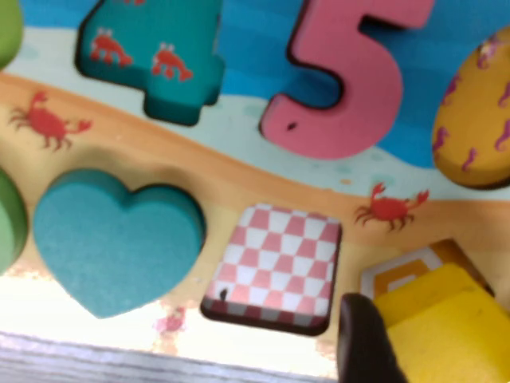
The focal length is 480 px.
Q: how far is the teal heart at (112, 240) from the pale nested-pentagon cut-out at (398, 275) in real life
I need it in millimeters.
A: About 71 millimeters.
Q: 20 millimeters of clearance, enough for the teal heart?
A: No.
Q: what is distance of the pale nested-pentagon cut-out to the camera
I need it in millimeters.
A: Approximately 123 millimeters.
Q: Tell me the distance from the viewpoint to the teal heart. I need it in millimeters.
A: Looks like 108 millimeters.
